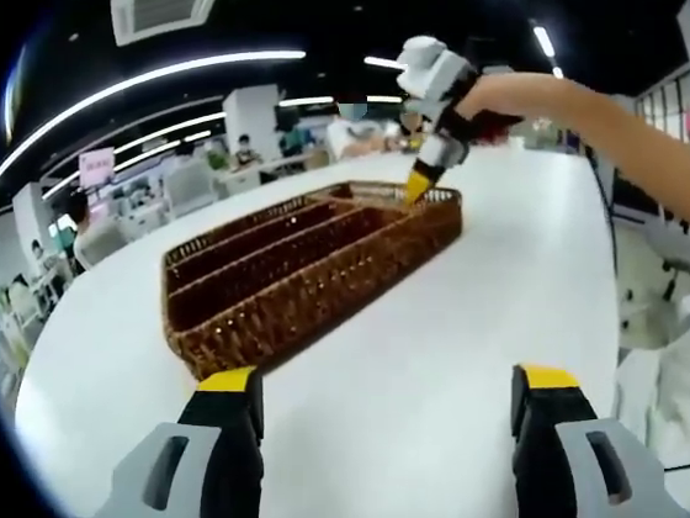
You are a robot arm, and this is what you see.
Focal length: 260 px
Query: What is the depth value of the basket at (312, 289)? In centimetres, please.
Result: 19.0 centimetres
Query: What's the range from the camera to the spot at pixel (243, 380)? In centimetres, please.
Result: 9.8 centimetres
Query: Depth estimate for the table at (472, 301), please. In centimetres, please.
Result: 19.7 centimetres
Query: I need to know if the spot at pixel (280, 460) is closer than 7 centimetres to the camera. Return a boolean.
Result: False
